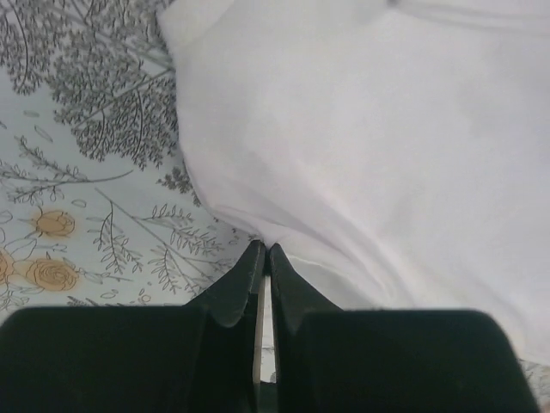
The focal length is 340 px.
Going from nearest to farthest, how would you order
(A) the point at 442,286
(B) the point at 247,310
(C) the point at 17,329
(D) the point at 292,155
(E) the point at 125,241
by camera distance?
(C) the point at 17,329 < (B) the point at 247,310 < (D) the point at 292,155 < (E) the point at 125,241 < (A) the point at 442,286

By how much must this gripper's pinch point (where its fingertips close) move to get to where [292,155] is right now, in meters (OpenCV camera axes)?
(0.014, -0.046, 0.024)

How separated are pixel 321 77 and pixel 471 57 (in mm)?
74

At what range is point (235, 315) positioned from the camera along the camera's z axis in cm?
7.1

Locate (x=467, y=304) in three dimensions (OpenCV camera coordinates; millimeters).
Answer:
(146, 69, 244)

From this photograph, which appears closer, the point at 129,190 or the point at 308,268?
the point at 129,190

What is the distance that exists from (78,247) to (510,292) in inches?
11.62

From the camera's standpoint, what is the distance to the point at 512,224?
217mm

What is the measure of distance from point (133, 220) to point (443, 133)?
176 millimetres

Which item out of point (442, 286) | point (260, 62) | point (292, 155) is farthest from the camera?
point (442, 286)

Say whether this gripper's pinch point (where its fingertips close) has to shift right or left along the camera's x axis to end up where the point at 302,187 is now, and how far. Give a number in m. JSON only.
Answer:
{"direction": "right", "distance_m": 0.020}

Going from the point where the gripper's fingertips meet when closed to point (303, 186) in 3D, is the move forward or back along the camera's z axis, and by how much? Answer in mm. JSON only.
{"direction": "forward", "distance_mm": 33}

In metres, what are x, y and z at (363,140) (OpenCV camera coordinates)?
(0.050, -0.036, 0.177)

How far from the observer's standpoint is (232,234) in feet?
0.662

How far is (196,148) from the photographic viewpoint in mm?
167

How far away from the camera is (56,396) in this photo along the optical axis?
0.029m

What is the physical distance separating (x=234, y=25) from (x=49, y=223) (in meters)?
0.141

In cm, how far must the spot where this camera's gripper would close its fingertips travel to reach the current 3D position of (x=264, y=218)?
4.4

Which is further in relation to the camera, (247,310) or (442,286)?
(442,286)

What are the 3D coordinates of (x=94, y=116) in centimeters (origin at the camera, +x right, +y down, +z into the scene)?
(-8.0, -4.3, 15.4)

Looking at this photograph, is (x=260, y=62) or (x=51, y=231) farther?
(x=51, y=231)

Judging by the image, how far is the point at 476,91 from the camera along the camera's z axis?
6.70 inches

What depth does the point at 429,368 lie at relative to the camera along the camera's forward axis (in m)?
0.030

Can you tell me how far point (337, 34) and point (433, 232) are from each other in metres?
0.134

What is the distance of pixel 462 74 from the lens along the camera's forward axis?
16.5cm

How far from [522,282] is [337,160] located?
0.179m

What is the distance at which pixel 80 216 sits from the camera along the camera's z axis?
7.15 inches
